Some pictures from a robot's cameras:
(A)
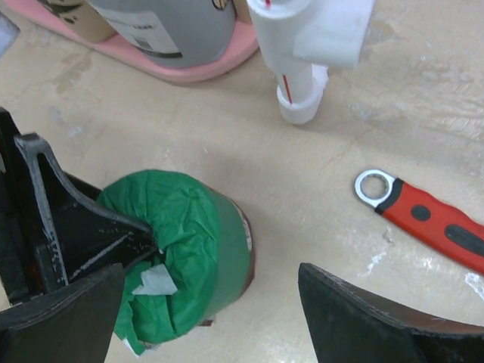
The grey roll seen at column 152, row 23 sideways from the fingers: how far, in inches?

1.7 inches to the left

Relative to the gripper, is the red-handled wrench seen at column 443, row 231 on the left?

No

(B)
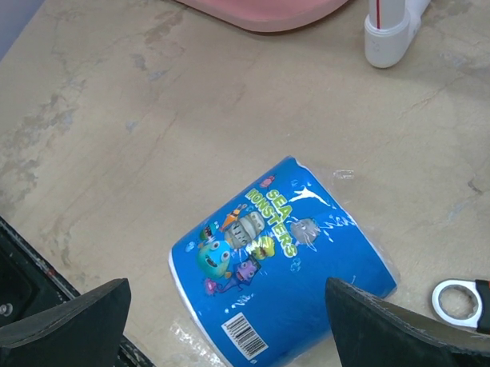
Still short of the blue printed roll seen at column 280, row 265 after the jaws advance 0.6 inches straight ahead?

Yes

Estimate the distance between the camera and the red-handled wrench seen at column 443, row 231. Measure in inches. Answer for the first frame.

9.9 inches

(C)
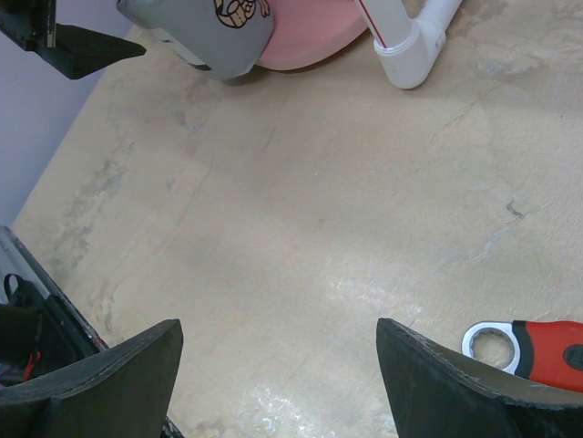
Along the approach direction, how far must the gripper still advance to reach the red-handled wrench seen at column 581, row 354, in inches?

0.5 inches

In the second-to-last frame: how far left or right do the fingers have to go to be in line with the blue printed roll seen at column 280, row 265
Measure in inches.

1.1 inches to the right

